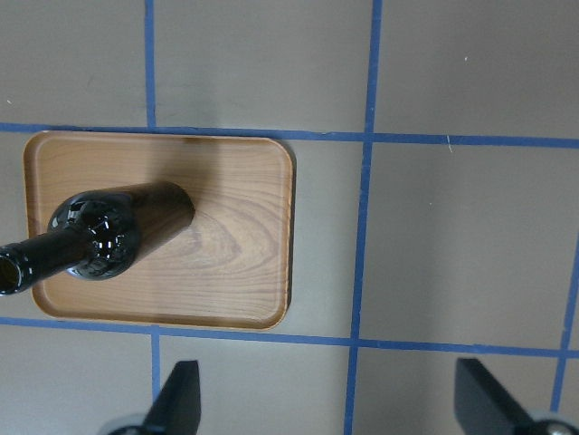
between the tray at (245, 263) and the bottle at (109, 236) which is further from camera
tray

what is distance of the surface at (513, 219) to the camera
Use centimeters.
46.0

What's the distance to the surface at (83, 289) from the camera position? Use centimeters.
50.6

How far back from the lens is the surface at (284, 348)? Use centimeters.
50.3

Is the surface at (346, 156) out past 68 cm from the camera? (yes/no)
No.

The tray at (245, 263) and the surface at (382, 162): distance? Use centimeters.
19.2

